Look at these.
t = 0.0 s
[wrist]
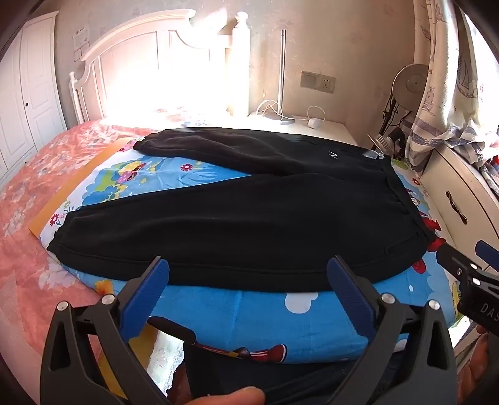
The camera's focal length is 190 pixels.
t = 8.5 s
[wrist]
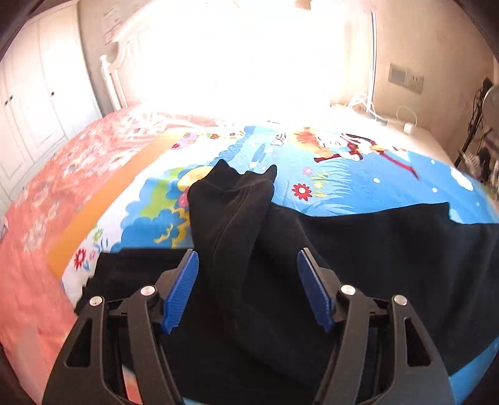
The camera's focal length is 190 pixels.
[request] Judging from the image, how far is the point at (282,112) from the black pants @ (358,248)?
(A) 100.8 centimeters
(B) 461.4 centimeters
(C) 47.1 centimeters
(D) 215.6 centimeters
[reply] (C)
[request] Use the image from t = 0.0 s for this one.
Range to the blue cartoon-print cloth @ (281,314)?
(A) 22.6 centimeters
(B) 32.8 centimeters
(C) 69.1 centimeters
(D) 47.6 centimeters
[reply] (A)
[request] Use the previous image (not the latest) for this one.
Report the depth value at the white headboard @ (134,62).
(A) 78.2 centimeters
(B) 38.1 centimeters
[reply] (A)
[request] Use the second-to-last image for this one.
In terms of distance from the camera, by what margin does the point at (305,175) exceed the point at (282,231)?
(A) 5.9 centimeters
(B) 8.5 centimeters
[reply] (B)
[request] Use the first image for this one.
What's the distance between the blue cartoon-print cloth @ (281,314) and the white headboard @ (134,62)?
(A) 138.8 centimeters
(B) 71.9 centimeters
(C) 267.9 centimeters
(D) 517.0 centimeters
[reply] (A)
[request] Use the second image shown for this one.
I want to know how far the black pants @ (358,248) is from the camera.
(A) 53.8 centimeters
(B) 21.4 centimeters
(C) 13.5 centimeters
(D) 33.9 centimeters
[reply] (B)
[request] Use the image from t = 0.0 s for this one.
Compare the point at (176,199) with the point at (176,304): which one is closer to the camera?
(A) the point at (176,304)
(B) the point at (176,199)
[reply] (A)
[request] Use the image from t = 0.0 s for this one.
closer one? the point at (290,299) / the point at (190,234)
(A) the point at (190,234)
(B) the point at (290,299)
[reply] (B)
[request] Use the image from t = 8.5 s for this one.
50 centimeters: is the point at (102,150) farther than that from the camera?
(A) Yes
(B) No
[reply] (A)
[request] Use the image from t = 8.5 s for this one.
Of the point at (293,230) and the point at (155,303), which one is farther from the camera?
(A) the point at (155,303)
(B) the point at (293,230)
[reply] (B)
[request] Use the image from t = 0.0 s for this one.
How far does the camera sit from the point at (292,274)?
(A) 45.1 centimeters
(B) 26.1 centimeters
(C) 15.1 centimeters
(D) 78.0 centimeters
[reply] (B)
